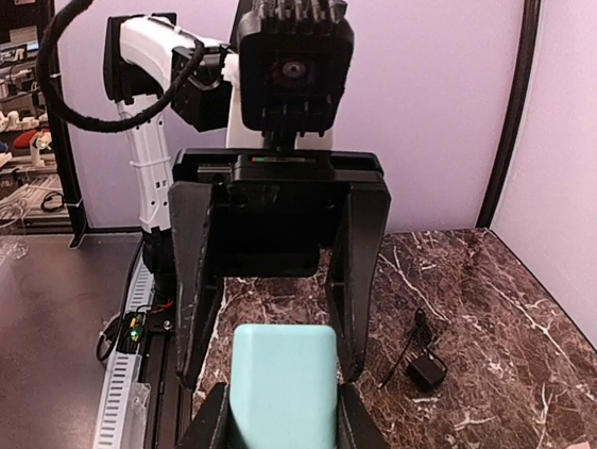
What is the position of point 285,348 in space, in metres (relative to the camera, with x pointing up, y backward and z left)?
(-0.029, -0.083, 0.003)

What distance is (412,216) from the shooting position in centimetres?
87.7

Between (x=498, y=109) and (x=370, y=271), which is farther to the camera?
(x=498, y=109)

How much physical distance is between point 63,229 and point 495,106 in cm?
106.7

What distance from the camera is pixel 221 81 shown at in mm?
241

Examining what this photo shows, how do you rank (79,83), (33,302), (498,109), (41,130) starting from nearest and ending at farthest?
(33,302) → (79,83) → (498,109) → (41,130)

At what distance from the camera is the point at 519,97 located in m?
0.727

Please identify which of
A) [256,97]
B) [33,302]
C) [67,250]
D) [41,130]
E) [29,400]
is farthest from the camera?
[41,130]

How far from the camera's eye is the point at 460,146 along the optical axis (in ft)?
2.625

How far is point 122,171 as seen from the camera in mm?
698

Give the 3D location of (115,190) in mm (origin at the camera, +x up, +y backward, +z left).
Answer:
(71, -716, 395)

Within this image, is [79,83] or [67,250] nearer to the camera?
[79,83]

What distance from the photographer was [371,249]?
144 millimetres

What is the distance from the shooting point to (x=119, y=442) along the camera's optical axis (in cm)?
35.9

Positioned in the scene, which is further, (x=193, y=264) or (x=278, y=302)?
(x=278, y=302)

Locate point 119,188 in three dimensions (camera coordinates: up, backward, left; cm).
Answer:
(7.5, -71.4, 38.3)

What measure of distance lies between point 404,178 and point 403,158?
52 mm

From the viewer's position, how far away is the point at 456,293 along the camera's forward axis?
0.650 m

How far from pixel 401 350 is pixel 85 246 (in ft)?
2.144

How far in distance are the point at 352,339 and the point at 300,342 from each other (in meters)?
0.051

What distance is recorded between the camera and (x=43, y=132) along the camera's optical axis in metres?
0.929

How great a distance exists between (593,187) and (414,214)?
0.436m

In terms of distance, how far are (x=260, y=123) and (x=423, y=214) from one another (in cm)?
81.3
